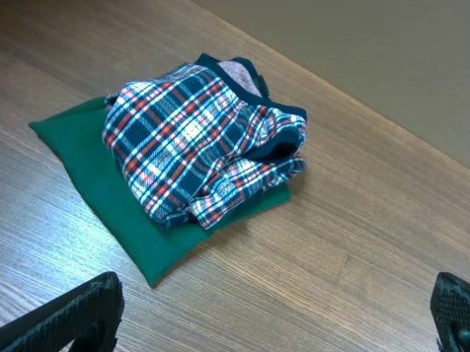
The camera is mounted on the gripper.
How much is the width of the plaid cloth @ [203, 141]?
around 18.8 cm
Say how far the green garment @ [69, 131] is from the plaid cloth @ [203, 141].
around 17.3 cm
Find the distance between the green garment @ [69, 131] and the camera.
around 38.0 cm
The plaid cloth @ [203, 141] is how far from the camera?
around 34.7 cm
